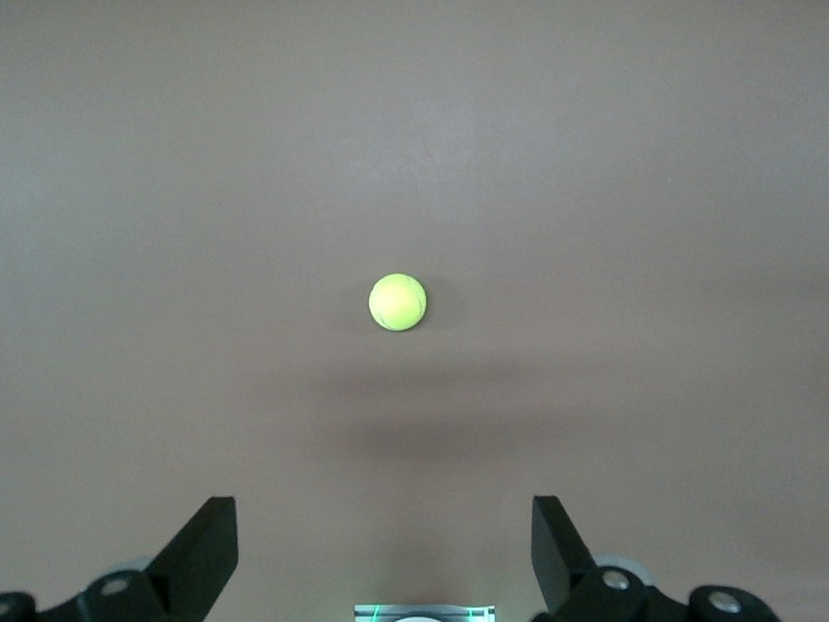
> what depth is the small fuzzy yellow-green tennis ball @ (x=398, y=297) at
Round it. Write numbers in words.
fifty-seven centimetres
